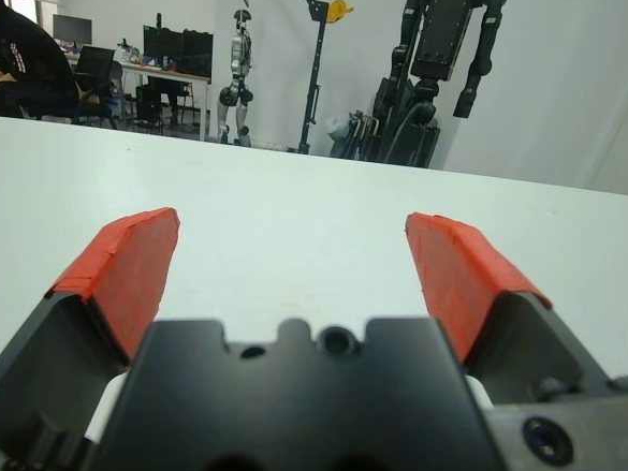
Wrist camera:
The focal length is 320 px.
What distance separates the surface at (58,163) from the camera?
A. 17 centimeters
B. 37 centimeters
B
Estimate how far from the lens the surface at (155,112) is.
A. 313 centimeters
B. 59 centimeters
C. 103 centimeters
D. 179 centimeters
A
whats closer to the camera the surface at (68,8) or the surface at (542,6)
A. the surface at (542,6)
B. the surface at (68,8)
A
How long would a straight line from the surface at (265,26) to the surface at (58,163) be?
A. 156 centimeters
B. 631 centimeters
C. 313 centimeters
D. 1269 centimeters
C
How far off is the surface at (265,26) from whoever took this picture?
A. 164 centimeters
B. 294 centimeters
B
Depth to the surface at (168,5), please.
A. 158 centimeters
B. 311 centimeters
B
